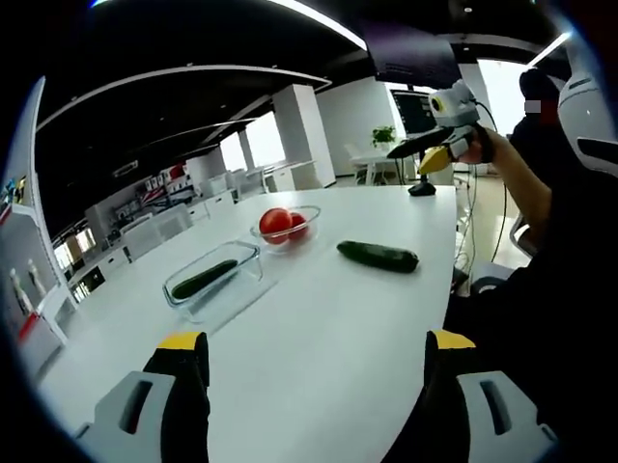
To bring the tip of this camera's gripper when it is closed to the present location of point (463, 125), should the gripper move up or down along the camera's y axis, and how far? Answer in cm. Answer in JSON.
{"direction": "up", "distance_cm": 22.2}

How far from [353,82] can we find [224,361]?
17.350ft

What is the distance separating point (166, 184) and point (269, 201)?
789.2cm

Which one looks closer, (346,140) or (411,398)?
(411,398)

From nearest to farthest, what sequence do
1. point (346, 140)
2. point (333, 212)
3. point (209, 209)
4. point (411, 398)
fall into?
point (411, 398) → point (333, 212) → point (209, 209) → point (346, 140)

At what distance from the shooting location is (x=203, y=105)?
322.5 cm

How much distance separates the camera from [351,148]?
2.724m

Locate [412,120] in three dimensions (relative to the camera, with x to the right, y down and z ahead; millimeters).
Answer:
(423, -501, 718)

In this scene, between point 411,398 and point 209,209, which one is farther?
point 209,209

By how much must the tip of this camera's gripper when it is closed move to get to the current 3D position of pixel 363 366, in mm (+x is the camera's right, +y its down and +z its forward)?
(52, 84, 51)

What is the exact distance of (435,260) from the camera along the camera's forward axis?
0.961 ft

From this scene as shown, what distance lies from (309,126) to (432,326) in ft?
14.425

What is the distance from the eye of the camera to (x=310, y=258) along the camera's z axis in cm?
40.7

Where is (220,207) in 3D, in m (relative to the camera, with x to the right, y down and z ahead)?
(-1.215, -0.346, 2.400)

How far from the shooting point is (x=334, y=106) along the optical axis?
171.56 inches

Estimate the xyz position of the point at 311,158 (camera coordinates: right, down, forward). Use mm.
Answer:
(-93, -1591, 4067)

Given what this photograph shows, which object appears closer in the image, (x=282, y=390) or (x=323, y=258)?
(x=282, y=390)

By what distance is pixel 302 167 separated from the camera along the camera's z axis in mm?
4120

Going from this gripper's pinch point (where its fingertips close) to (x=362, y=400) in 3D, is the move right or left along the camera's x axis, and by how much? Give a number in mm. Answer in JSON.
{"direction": "right", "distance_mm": 46}

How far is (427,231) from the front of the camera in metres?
0.381

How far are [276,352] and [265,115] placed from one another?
6240 mm

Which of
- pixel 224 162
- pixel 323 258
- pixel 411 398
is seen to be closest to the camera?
pixel 411 398

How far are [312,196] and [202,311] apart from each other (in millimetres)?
683

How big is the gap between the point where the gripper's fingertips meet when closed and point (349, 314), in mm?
142

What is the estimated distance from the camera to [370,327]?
22.0 cm

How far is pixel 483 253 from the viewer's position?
1.275 m

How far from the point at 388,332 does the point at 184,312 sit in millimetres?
358
